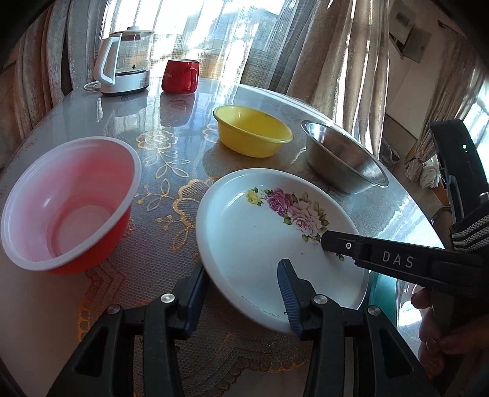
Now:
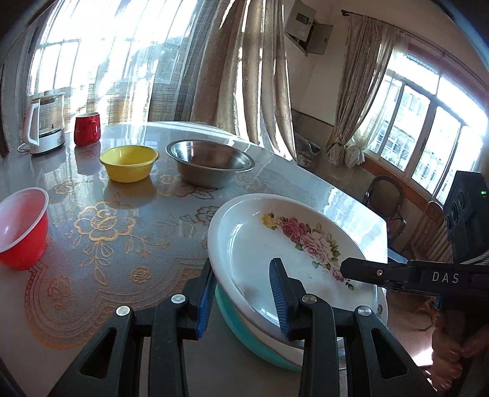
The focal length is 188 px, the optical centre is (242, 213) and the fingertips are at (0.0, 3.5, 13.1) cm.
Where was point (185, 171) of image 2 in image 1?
[318, 160]
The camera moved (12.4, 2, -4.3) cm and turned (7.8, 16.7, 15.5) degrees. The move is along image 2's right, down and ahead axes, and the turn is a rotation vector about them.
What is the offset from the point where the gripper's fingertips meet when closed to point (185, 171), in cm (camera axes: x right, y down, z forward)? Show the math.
Same point in image 1: (318, 160)
Lens distortion: too large to triangulate
Depth ~ 30.7 cm
Right of the camera ~ -9.7 cm
Down from the camera ~ -7.2 cm
From the fingertips = (right, down, depth) - fingertips = (-9.7, -7.2, 30.7) - (0.0, 3.5, 13.1) = (-9.7, -10.7, 17.6) cm
If I closed now, would that point be between the fingertips? no
